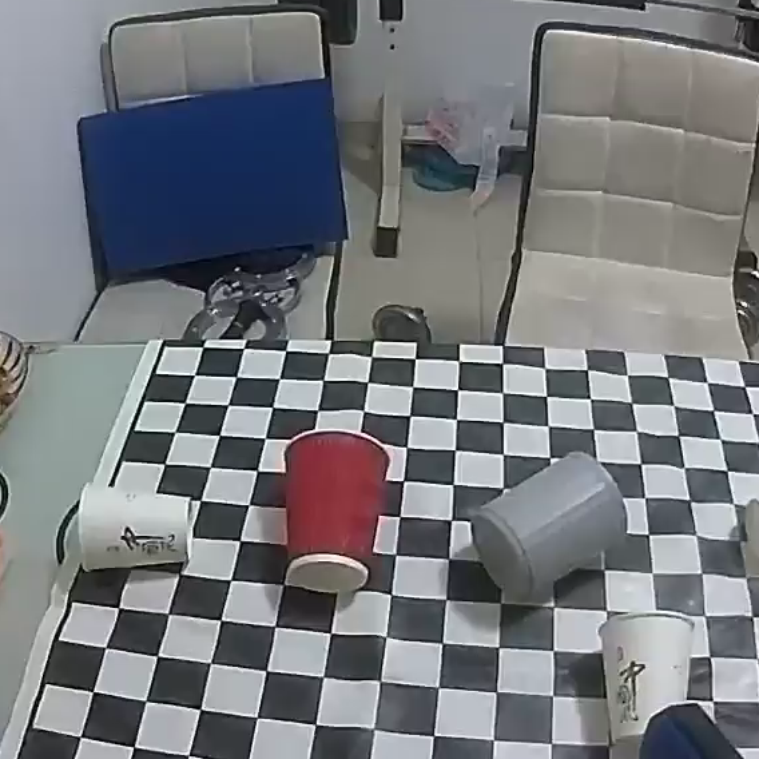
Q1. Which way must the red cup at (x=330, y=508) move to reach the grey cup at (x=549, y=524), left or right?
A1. Right.

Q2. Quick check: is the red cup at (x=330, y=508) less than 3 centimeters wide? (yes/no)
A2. No.

